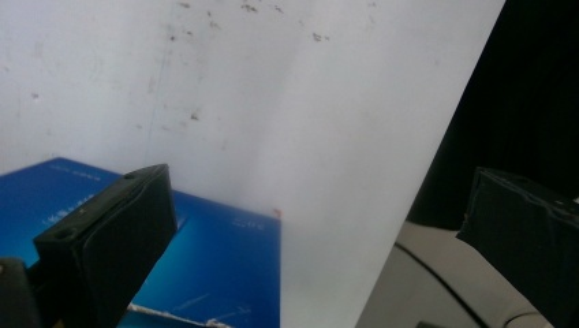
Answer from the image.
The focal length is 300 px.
- Quick one: depth of the point at [504, 97] in cm? No need to be exact.
- 40 centimetres
- At what distance from the camera does the white mat seen at [273, 103] appear in cm? No need to be exact.
- 30 centimetres
- how far the white mat seen at [273, 103] from the point at [264, 278]
[cm] No need to be exact.
- 17 centimetres
- which is nearer, the point at [297, 77] or the point at [182, 268]
- The point at [182, 268]
- Which is at a greater distance from the camera, the point at [497, 130] or the point at [264, 278]?
- The point at [497, 130]
